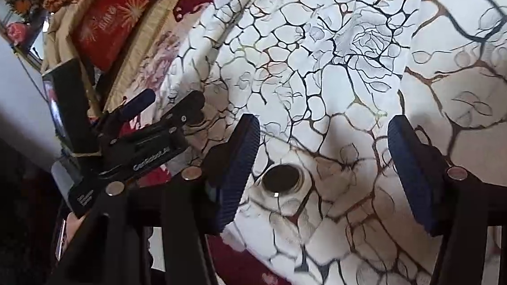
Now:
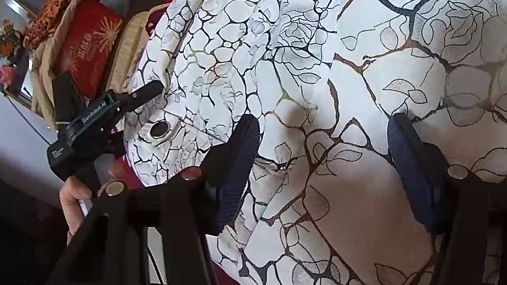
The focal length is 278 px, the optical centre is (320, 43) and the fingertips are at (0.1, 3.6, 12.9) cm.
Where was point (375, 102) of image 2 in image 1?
[440, 110]
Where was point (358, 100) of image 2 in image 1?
[424, 108]
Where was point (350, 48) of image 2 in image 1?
[419, 61]
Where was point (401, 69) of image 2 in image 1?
[469, 83]
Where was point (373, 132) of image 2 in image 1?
[437, 138]
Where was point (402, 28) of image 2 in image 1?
[474, 51]
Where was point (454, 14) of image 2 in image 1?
out of view
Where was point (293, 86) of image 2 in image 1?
[364, 92]
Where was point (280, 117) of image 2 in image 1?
[350, 120]
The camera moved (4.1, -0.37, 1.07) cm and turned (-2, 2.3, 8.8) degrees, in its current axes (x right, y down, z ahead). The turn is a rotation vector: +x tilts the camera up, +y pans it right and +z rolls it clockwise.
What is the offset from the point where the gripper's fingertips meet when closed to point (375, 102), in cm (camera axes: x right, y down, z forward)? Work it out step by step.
In image 1: (440, 110)
Lens distortion: too large to triangulate
Depth ~ 12.6 cm
Right of the camera = (x - centre x) * depth / focal length = (375 - 320) * 12.6 / 278 = 2.5 cm
Down from the camera = (y - centre y) * depth / focal length = (102 - 43) * 12.6 / 278 = 2.7 cm
From the fingertips = (right, down, depth) - fingertips = (2.5, 2.7, 12.6) - (0.1, 3.6, 12.9) = (2.4, -0.9, -0.3) cm
Is that point where the fingertips would close? maybe
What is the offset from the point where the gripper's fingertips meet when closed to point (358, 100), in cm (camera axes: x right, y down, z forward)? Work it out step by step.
In image 1: (424, 108)
Lens distortion: too large to triangulate
Depth ~ 13.2 cm
Right of the camera = (x - centre x) * depth / focal length = (358 - 320) * 13.2 / 278 = 1.8 cm
Down from the camera = (y - centre y) * depth / focal length = (100 - 43) * 13.2 / 278 = 2.7 cm
From the fingertips = (right, down, depth) - fingertips = (1.8, 2.7, 13.2) - (0.1, 3.6, 12.9) = (1.7, -0.9, 0.3) cm
Is that point where the fingertips would close? maybe
